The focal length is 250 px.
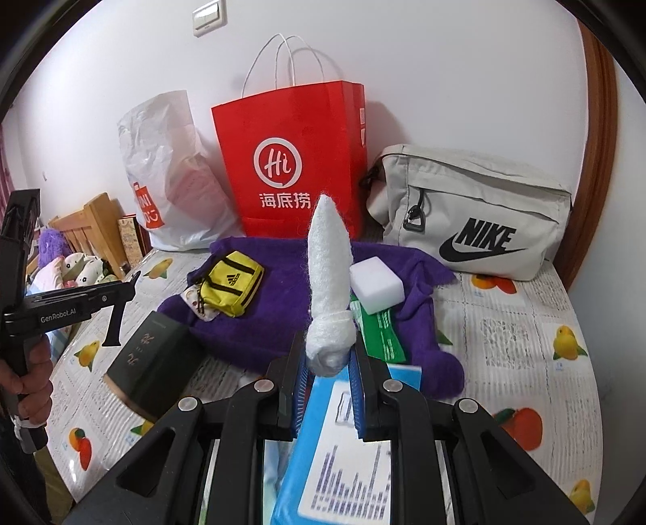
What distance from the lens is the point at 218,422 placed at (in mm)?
61

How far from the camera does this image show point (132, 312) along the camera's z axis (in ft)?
1.13

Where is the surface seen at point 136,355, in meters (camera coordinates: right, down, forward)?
(-0.216, 0.092, 0.207)

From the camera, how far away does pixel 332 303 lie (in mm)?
108

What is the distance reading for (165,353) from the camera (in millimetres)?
217

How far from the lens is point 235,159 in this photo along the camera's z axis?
0.37m

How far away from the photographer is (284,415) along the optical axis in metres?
0.07

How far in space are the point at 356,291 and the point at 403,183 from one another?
17.5 centimetres

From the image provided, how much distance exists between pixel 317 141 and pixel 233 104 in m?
0.16

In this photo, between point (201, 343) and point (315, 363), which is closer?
point (315, 363)

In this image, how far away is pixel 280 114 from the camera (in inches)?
11.82

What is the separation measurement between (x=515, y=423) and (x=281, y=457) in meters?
0.24

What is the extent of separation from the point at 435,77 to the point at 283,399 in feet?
1.58

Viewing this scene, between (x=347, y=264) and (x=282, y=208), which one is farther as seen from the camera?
(x=282, y=208)

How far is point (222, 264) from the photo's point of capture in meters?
0.35

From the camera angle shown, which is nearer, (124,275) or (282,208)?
(282,208)

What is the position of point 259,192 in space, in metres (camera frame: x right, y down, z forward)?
(-0.118, -0.140, 0.400)

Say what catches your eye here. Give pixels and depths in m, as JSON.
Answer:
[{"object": "rolled white cloth", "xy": [328, 279], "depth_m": 0.112}, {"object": "dark green box", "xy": [154, 360], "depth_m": 0.206}]
